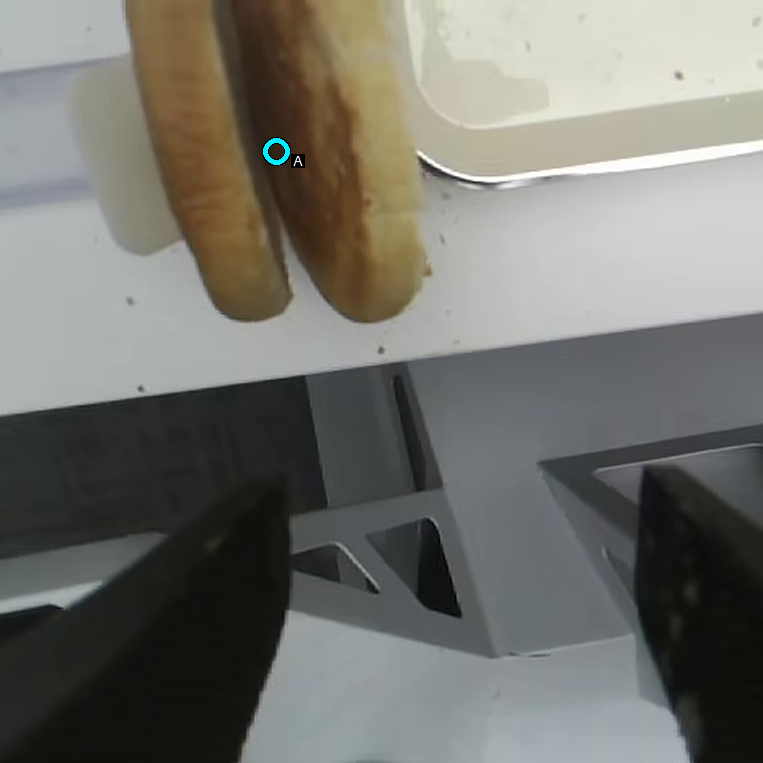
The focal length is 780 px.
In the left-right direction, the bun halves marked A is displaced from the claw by 4.2 cm to the left.
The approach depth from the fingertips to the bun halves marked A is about 8.1 cm.
